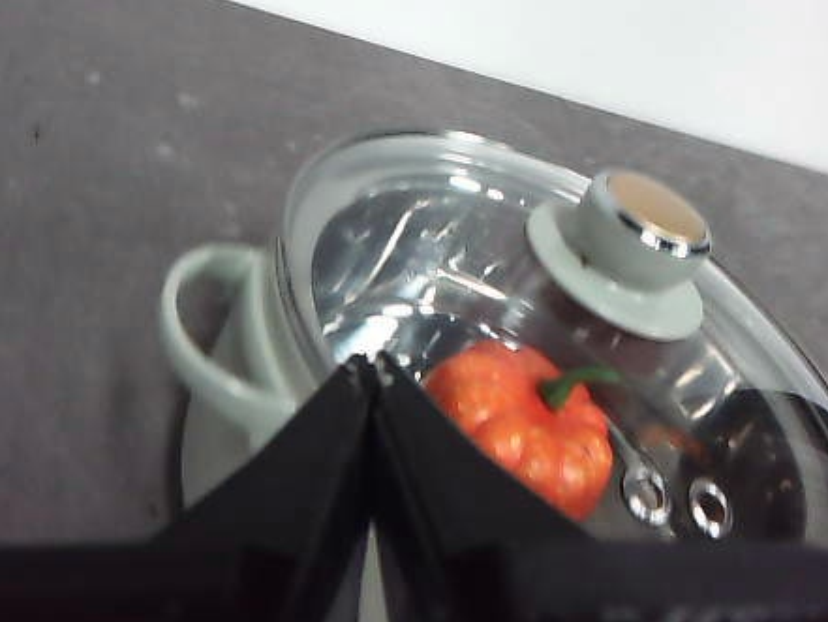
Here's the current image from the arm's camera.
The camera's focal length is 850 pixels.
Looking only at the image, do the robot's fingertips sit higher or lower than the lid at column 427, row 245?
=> The robot's fingertips are lower in the image.
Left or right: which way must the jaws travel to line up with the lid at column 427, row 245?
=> My answer: right.
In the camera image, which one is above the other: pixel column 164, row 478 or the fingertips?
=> The fingertips appear above pixel column 164, row 478 in the camera image.
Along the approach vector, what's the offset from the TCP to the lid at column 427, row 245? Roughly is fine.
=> 10 in forward.
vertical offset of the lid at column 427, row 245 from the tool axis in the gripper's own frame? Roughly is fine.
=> Shift 3 in down.
